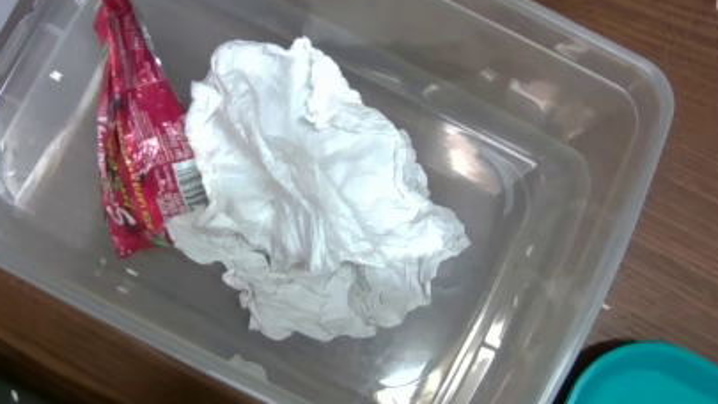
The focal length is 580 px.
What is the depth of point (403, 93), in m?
0.330
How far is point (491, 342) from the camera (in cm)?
31.7
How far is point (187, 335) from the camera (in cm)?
31.4
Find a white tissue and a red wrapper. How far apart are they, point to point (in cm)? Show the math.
White tissue: at (328, 236), depth ~ 28.7 cm
Red wrapper: at (148, 169), depth ~ 29.7 cm
Gap across the image ~ 10.0 cm
Depth gap = 29.7 - 28.7 = 1.0 cm
Distance = sqrt(gap across the image**2 + depth gap**2) = sqrt(10.0**2 + 1.0**2) = 10.0 cm
